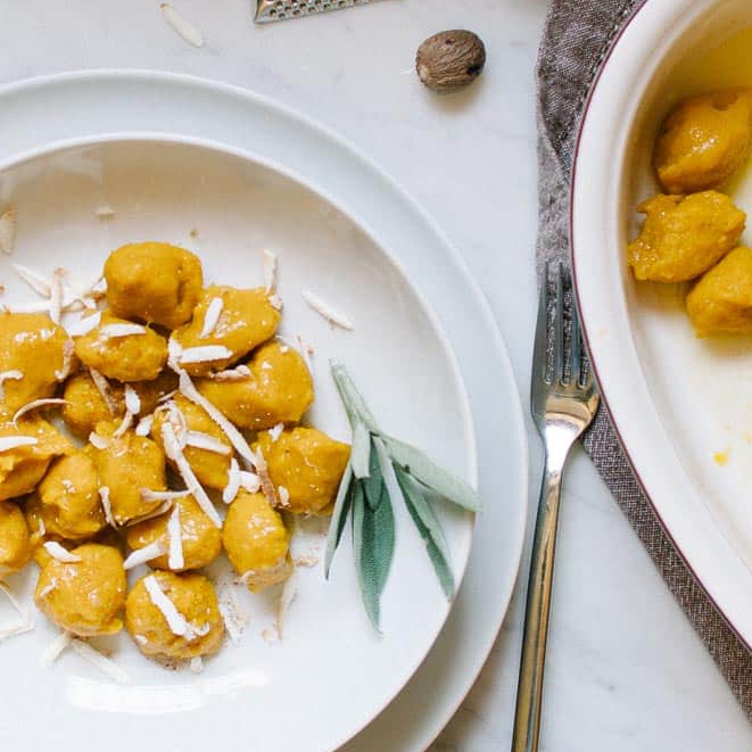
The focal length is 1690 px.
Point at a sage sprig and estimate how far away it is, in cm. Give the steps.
Position in the image: (379, 501)
Edges: (338, 361), (379, 629)
Size in the image = sqrt((379 - 338)**2 + (629 - 361)**2) = 271 px
Physical size ~ 8.7 cm
Depth = focal length * physical size / size in the image = 1690 * 8.7 / 271 = 54.3 cm
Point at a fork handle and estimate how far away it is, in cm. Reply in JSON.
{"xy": [530, 675], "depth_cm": 56.8}
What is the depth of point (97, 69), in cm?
55.9
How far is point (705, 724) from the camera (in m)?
0.579
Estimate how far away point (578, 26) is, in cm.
57.5
